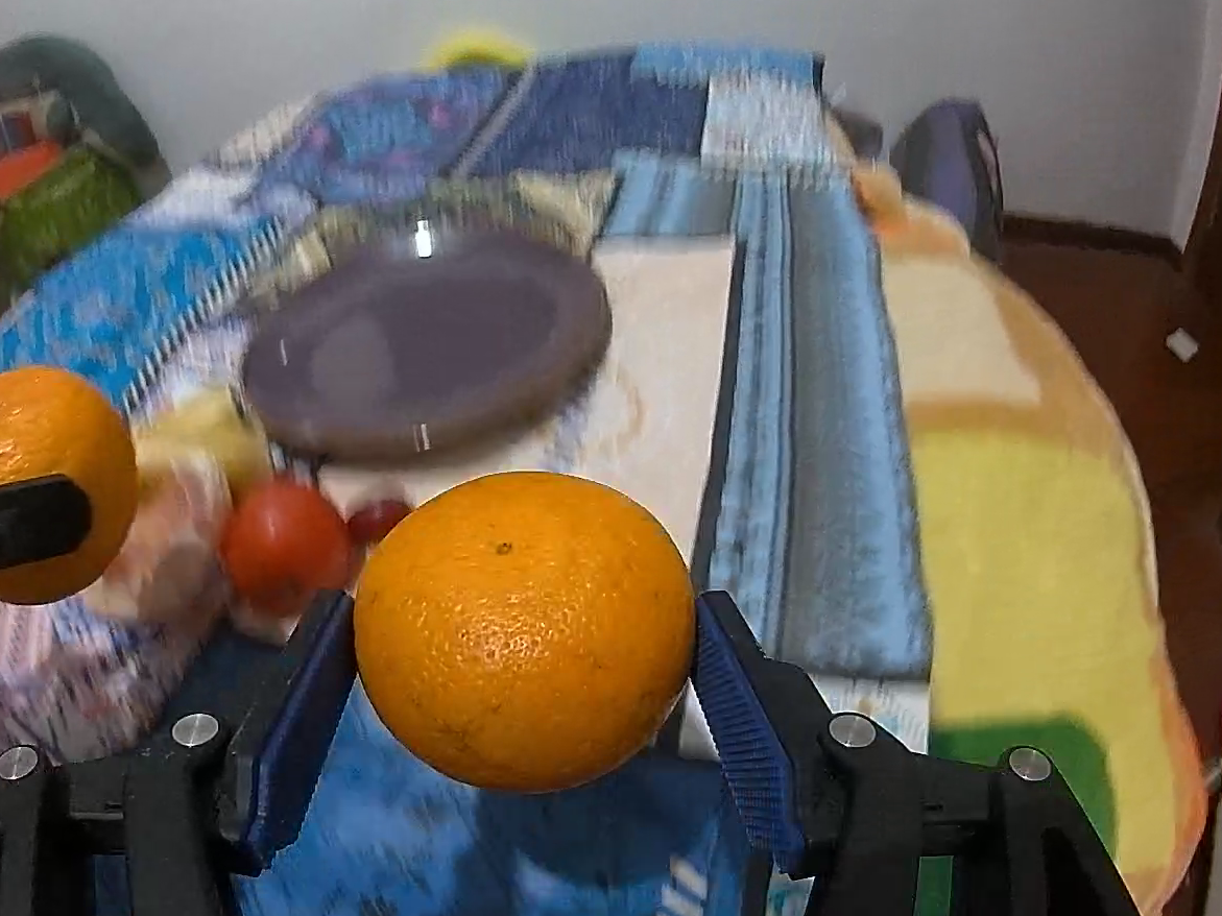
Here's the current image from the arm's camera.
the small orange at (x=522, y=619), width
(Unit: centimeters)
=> 5.8 cm
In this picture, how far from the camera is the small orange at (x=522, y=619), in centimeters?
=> 9.7 cm
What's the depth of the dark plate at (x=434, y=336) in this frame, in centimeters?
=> 34.9 cm
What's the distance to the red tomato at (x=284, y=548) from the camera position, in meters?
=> 0.218 m
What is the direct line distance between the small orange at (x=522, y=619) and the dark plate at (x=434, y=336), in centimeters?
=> 27.1 cm
